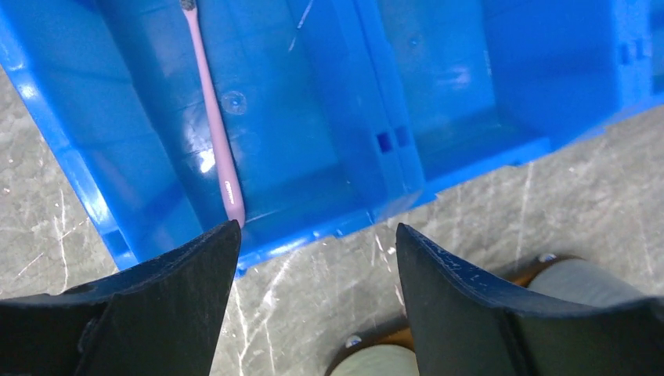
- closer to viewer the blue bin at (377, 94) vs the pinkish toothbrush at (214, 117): blue bin
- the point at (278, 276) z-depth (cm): 30.3
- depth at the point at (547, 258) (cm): 35.3
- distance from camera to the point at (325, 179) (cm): 28.7
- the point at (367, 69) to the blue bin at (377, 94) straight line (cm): 1.3
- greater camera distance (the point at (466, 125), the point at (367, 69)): point at (466, 125)
